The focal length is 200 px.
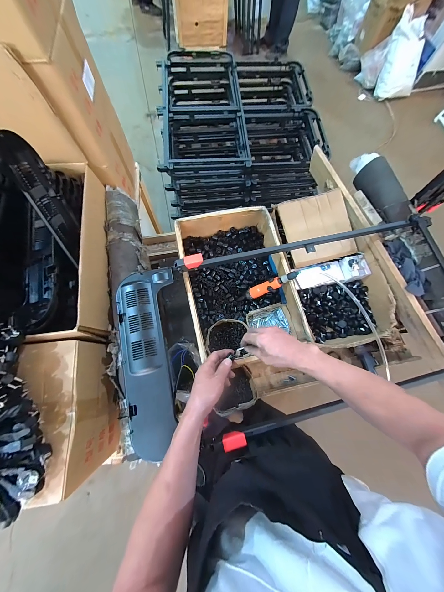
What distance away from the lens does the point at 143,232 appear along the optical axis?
1.28 meters

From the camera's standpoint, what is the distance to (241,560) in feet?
0.81

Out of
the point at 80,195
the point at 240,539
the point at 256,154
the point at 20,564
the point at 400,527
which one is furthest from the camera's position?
the point at 256,154

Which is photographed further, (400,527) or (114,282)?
(114,282)

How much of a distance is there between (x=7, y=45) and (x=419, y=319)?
1249 mm

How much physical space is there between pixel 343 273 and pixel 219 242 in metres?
0.51

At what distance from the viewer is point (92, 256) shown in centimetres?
60.3

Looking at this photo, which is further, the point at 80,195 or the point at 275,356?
the point at 80,195

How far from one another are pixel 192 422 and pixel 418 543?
0.33 meters

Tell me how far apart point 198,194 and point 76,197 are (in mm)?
941

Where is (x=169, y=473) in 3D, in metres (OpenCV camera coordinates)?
(-0.094, 0.317, 0.363)

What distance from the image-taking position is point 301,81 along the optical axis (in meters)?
1.59

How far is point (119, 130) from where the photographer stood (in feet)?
2.71

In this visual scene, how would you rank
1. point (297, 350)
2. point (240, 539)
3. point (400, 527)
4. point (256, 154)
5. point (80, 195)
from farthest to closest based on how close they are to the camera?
point (256, 154), point (80, 195), point (297, 350), point (240, 539), point (400, 527)

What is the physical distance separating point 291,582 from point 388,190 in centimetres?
109.7

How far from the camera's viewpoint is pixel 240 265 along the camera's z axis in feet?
2.68

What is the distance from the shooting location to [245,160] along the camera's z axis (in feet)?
4.13

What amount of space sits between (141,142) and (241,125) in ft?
3.70

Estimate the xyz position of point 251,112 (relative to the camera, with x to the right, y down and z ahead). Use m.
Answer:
(0.214, -1.313, 1.455)

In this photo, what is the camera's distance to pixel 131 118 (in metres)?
1.99

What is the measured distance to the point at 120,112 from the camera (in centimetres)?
193.6

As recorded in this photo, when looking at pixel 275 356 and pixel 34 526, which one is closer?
pixel 275 356

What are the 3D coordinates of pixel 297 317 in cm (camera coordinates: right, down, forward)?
(24.8, 6.9, 66.6)
